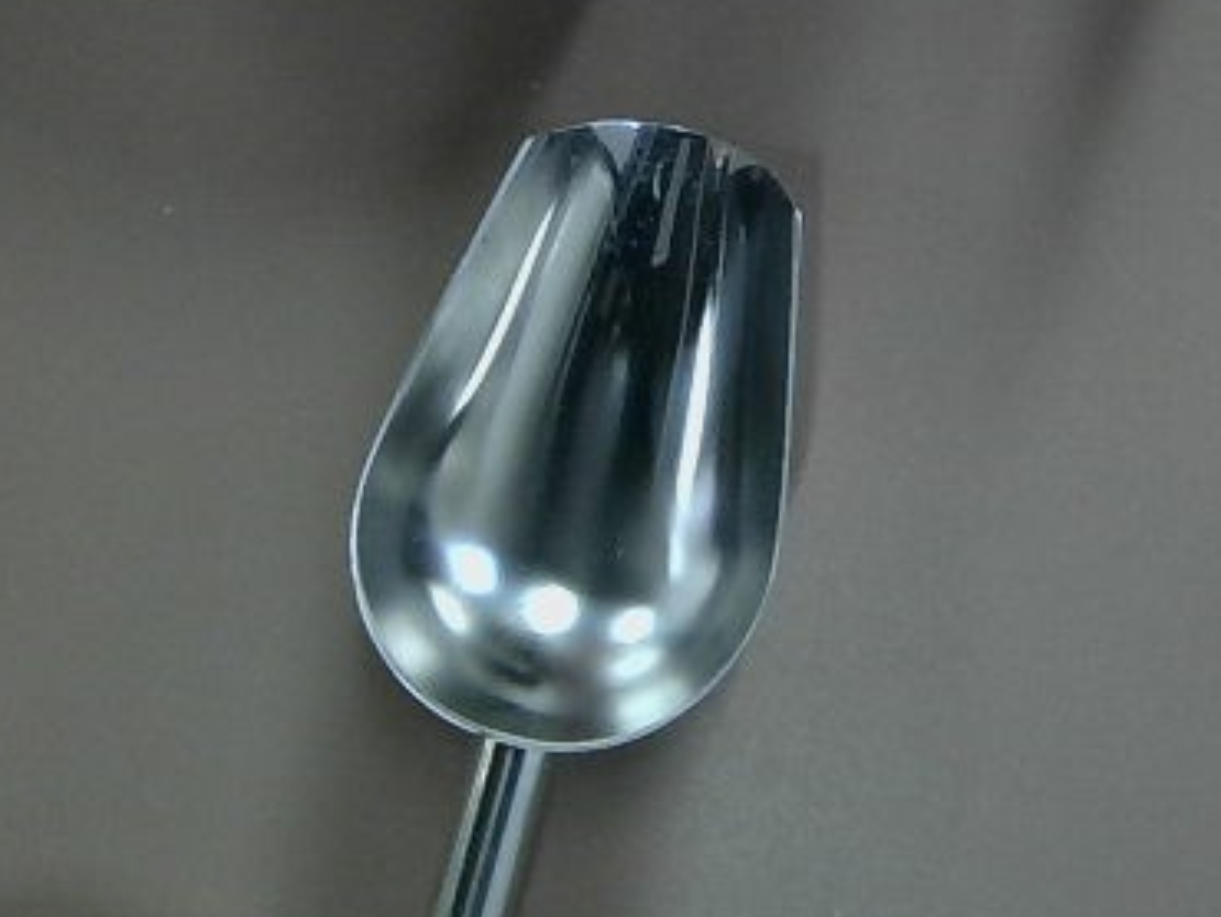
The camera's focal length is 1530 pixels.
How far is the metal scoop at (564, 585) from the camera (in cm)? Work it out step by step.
Physical size ≈ 9.5 cm
Edges: (353, 554), (758, 615)
Size in the image = √((758 − 353)² + (615 − 554)²) = 410 px
Distance from the camera = focal length × physical size ÷ size in the image = 1530 × 9.5 ÷ 410 = 35.5 cm
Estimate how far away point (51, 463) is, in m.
0.396
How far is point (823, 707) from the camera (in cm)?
39.1
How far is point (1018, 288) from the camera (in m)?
0.386
